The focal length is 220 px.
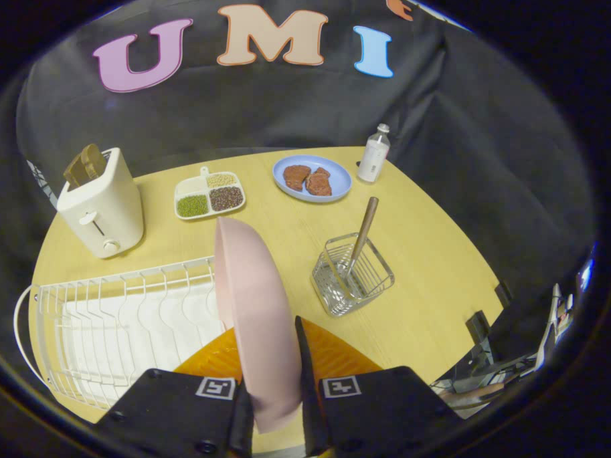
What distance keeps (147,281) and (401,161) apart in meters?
1.253

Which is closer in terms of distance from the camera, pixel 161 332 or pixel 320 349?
pixel 320 349

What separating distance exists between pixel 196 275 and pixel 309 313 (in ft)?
0.661

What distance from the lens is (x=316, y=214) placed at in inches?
19.64

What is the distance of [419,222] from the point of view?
1.799 feet

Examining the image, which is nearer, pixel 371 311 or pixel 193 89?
pixel 371 311

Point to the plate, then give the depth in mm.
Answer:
(257,323), 81 mm

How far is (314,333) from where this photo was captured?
0.366 feet

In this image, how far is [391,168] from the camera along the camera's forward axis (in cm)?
77.9

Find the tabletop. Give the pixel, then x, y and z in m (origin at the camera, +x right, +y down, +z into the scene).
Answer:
(284, 232), at (-0.043, 0.008, 0.445)

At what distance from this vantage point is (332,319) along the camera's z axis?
0.319 meters

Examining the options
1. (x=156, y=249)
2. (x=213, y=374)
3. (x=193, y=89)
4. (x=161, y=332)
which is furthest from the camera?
(x=193, y=89)

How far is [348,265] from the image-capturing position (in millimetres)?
340

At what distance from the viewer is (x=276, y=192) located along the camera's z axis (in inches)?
21.34

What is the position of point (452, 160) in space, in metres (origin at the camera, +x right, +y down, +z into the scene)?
(0.739, -0.389, 0.849)

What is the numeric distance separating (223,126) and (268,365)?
2.524ft

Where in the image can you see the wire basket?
(353, 276)

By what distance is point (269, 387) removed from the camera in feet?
0.207

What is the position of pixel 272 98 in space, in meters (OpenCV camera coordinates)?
(-0.093, -0.511, 0.612)

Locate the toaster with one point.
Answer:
(104, 206)

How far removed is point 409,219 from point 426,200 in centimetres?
17.6
